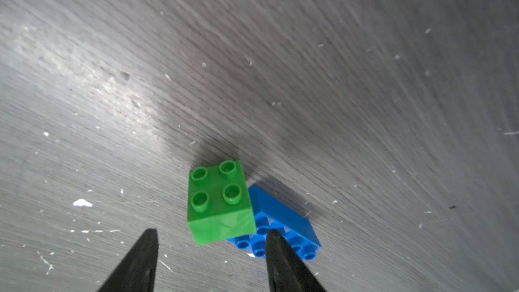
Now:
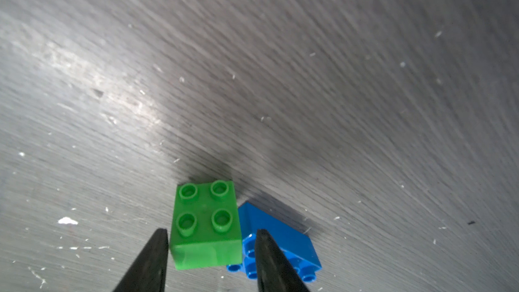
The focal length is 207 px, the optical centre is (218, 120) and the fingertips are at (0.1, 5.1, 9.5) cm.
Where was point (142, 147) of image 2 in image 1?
[162, 128]
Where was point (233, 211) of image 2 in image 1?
[242, 185]
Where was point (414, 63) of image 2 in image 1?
[407, 56]
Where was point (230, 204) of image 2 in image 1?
[239, 180]
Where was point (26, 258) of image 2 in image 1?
[37, 242]
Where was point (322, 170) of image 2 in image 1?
[323, 155]
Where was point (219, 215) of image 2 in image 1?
[229, 190]
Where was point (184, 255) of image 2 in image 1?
[197, 230]
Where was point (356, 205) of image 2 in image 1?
[352, 189]
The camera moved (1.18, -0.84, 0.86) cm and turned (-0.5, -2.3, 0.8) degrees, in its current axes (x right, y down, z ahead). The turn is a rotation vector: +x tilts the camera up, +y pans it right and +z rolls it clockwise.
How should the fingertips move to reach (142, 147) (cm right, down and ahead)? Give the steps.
Match in image 1: (162, 128)
Lens distortion: small
With the camera's turn undone = (162, 128) rotated by (0.5, 2.3, -0.8) degrees = (171, 127)
Disparity in x = 171 - 142 = 29 px
Pixels from centre = 171 - 218 = -47 px
Depth = (focal length * move right - pixels from centre * move ahead) / disparity = (207 * 1.18 - (-47) * 0.86) / 29 = (244.26 - (-40.42)) / 29 = 284.68 / 29 = 9.8 cm
Right of the camera = (x - centre x) * depth / focal length = (142 - 218) * 9.8 / 207 = -3.6 cm
Down from the camera = (y - centre y) * depth / focal length = (147 - 120) * 9.8 / 207 = 1.3 cm
From the fingertips = (right, down, depth) - fingertips = (-3.6, 1.3, 9.8) - (0.1, 5.1, 9.5) = (-3.7, -3.8, 0.3) cm
Is that point where the fingertips would close? no
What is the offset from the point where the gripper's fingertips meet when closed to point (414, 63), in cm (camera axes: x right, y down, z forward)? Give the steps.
Match in image 1: (407, 56)
Lens distortion: small
With the camera's turn undone = (407, 56) rotated by (0.5, 2.3, -0.8) degrees = (422, 49)
Disparity in y = 49 - 63 = -14 px
Pixels from centre = 49 - 120 = -71 px
Depth = (focal length * move down - pixels from centre * move ahead) / disparity = (207 * (-0.84) - (-71) * 0.86) / (-14) = (-173.88 - (-61.06)) / (-14) = -112.82 / (-14) = 8.1 cm
Right of the camera = (x - centre x) * depth / focal length = (414 - 218) * 8.1 / 207 = 7.7 cm
Down from the camera = (y - centre y) * depth / focal length = (63 - 120) * 8.1 / 207 = -2.2 cm
From the fingertips = (right, down, depth) - fingertips = (7.7, -2.2, 8.1) - (0.1, 5.1, 9.5) = (7.6, -7.3, -1.4) cm
Is that point where the fingertips would close? no
